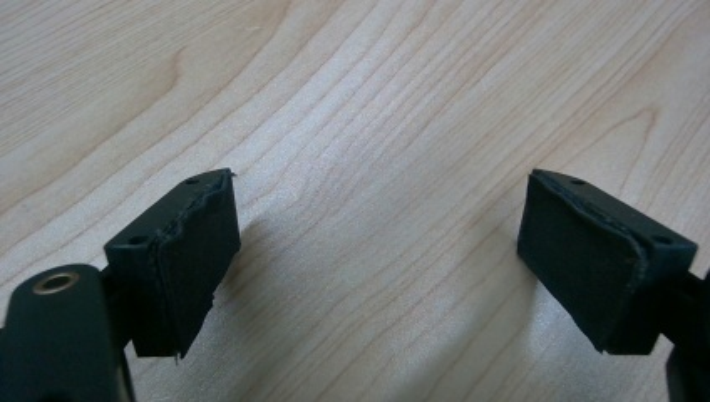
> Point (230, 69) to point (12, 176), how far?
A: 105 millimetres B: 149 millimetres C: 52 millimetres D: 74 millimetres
D
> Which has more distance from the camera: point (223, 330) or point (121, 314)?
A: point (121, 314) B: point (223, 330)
B
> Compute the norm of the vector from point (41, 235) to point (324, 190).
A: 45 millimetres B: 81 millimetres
B
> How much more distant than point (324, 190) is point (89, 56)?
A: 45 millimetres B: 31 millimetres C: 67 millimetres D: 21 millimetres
D
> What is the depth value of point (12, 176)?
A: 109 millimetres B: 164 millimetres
A
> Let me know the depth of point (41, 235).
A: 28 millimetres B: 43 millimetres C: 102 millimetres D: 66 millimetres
C
